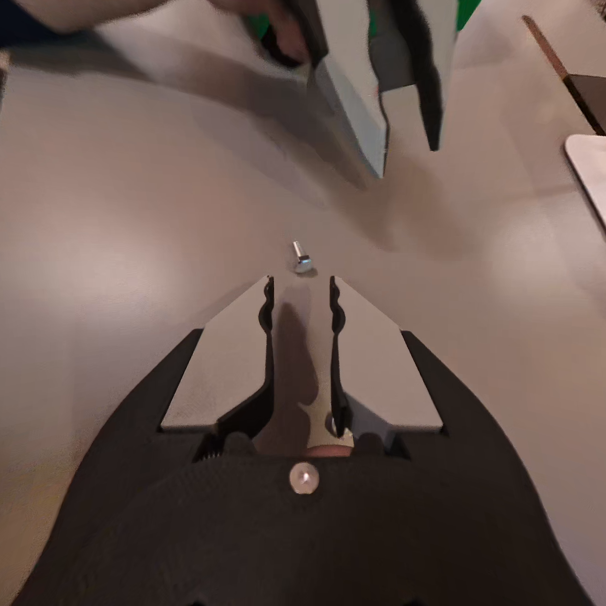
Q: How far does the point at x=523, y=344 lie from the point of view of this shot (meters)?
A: 0.196 m from the camera.
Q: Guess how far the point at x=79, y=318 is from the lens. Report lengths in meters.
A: Its depth is about 0.149 m.
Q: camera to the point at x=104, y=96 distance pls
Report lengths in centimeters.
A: 20.0 cm.
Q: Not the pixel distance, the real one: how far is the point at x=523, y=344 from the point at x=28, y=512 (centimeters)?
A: 31.6 cm
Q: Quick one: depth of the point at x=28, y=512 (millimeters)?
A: The point at x=28, y=512 sits about 119 mm away.
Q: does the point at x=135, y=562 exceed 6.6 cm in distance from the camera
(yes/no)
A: no
